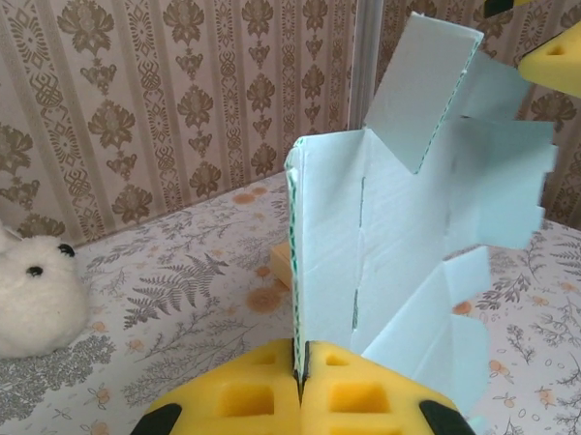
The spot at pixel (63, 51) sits 49.0 cm from the camera.
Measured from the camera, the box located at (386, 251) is 16.6 cm away.
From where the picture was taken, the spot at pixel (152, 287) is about 49.2 cm away.
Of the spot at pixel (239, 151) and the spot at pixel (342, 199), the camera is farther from the spot at pixel (239, 151).
